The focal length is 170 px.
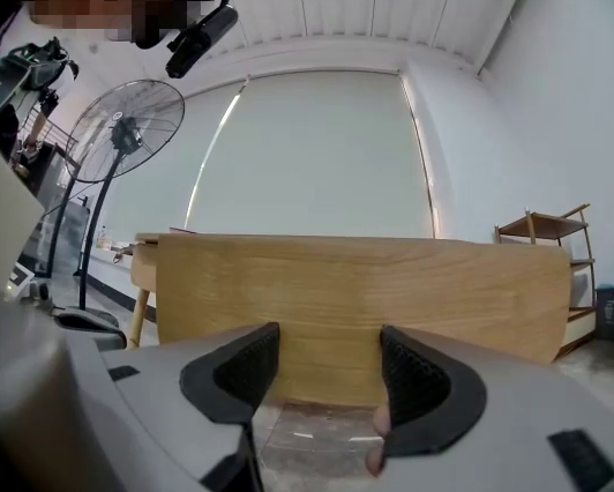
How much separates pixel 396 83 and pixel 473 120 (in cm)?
94.2

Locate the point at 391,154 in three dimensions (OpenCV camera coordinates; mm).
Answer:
(610, -680, 1093)

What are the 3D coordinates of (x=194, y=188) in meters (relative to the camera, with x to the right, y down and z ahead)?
(-0.934, -0.456, 1.298)

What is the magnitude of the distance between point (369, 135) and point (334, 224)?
0.799 metres

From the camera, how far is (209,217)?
1.206 m

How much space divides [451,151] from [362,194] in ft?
2.199

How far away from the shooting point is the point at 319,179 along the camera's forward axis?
1.128m

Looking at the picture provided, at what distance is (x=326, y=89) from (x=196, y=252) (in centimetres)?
190.2

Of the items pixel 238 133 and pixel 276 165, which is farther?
pixel 238 133

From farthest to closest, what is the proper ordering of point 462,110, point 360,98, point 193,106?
1. point 193,106
2. point 360,98
3. point 462,110

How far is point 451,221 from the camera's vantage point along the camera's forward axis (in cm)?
78.1

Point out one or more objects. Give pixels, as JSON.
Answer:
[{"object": "shelf cart", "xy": [548, 226]}]

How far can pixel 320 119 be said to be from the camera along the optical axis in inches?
49.55

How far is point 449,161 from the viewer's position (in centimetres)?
79.4

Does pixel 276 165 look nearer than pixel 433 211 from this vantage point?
No

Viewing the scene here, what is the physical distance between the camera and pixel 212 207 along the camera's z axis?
1221 millimetres

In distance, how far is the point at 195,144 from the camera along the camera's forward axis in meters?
1.437

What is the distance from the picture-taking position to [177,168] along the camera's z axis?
1.408 meters
